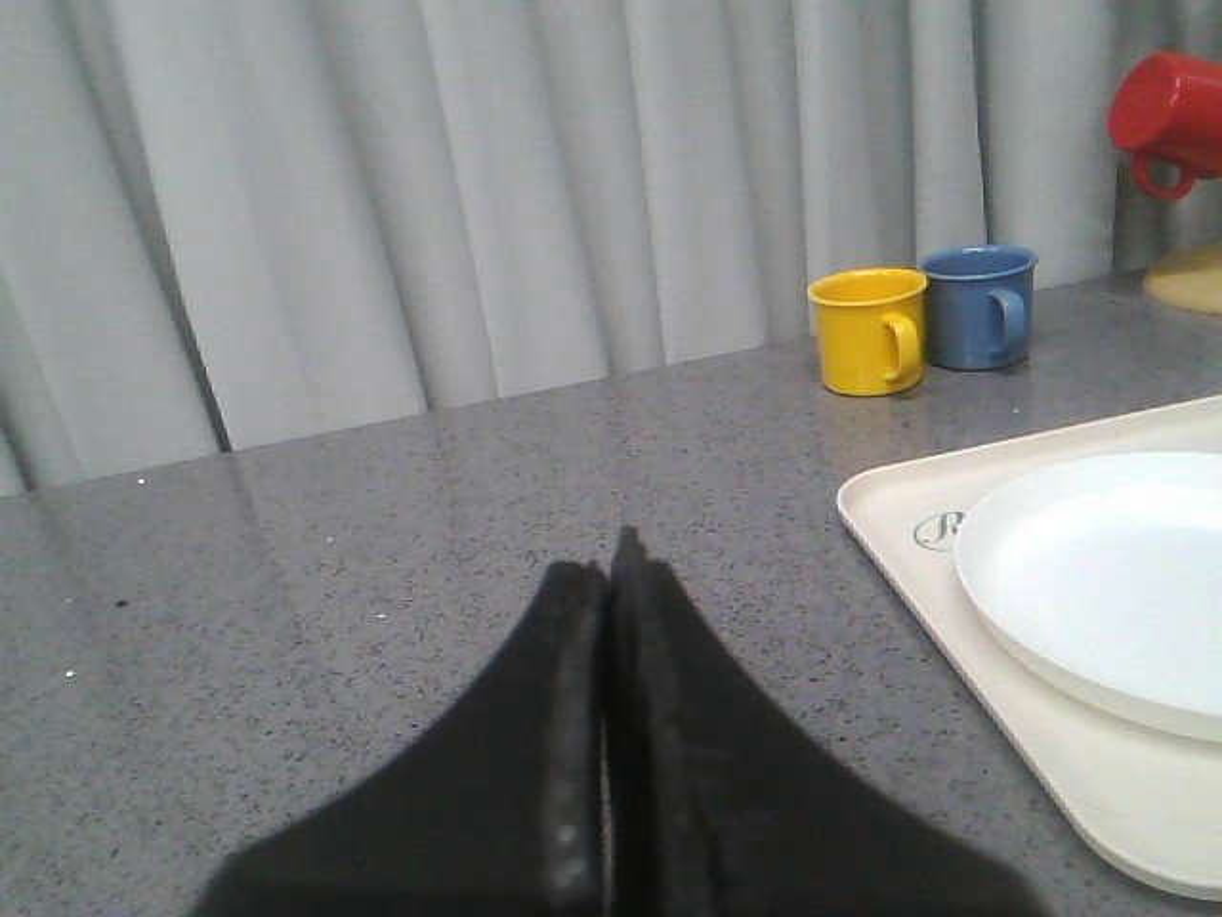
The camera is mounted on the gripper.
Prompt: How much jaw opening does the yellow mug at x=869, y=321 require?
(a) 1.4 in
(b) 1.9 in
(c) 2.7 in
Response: c

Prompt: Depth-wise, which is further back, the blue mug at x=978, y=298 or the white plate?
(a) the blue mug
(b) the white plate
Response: a

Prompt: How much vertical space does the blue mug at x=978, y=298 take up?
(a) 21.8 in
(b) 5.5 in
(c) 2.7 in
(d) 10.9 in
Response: c

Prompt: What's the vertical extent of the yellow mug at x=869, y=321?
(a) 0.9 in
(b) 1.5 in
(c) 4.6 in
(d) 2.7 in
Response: d

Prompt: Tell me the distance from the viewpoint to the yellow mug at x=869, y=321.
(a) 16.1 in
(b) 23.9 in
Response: b

